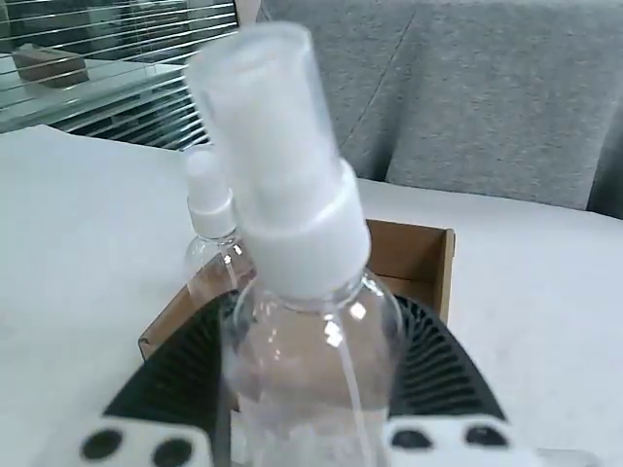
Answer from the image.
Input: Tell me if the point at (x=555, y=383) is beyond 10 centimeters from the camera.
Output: Yes
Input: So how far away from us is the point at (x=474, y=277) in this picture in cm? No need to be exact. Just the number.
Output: 37
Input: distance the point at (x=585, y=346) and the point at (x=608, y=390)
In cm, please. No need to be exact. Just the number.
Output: 4
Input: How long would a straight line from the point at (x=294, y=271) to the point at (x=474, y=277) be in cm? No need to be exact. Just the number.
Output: 32
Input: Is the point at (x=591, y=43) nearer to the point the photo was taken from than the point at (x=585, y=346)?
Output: No
